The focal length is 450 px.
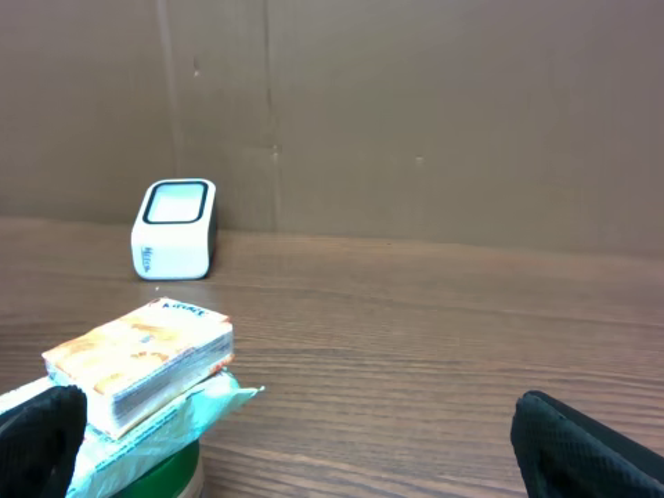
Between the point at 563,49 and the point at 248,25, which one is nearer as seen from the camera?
the point at 563,49

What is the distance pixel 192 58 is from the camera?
0.571 meters

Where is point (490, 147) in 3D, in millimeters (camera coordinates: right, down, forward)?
(193, -124, 562)

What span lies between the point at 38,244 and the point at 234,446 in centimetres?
48.5

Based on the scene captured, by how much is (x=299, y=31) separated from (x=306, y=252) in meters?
0.273

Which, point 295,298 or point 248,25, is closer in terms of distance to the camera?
point 295,298

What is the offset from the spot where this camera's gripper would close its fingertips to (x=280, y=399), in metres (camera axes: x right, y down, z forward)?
(-0.034, 0.084, 0.257)

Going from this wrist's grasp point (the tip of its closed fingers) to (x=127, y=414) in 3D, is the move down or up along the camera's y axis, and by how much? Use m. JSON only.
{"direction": "down", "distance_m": 0.035}

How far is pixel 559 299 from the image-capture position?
0.493 metres

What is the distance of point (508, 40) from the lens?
51.1cm

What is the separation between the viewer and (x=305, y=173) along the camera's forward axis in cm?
61.3

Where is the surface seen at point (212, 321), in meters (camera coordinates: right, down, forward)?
(-0.062, 0.037, 0.227)

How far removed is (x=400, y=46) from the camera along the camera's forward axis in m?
0.530

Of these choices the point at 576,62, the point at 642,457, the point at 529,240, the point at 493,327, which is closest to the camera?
the point at 642,457

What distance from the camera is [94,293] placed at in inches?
19.27

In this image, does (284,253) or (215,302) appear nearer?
(215,302)

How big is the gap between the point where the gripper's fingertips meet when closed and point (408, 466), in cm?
23.9

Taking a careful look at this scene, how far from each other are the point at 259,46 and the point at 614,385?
514 millimetres

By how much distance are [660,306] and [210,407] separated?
1.570 ft

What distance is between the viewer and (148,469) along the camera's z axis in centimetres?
19.6

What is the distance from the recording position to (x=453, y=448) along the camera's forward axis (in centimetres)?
31.3

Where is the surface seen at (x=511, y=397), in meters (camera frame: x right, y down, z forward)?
(0.139, 0.116, 0.359)

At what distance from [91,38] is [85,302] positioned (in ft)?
1.192

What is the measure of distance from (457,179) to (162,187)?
377 millimetres

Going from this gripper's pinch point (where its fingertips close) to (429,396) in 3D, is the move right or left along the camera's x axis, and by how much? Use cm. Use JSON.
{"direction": "right", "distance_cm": 8.3}

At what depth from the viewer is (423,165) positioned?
22.96 inches

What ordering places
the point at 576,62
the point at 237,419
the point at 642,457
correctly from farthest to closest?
1. the point at 576,62
2. the point at 237,419
3. the point at 642,457
